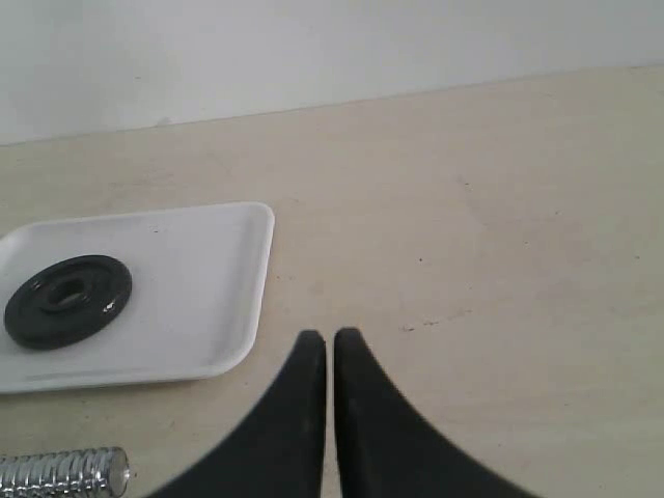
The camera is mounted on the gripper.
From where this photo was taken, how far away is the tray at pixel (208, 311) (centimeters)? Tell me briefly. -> From where the picture was taken, the tray at pixel (208, 311) is about 37.8cm away.
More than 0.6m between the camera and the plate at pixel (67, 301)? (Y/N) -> N.
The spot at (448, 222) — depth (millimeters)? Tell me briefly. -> The z-distance from the camera to the spot at (448, 222) is 427mm.
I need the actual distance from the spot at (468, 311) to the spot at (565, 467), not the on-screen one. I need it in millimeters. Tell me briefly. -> A string stretched from the spot at (468, 311) to the spot at (565, 467) would measure 111mm.
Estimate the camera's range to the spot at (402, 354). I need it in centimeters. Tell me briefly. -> The spot at (402, 354) appears at a camera distance of 32.5cm.
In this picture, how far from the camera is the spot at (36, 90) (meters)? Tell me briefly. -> From the viewpoint of this photo, the spot at (36, 90) is 0.630m away.
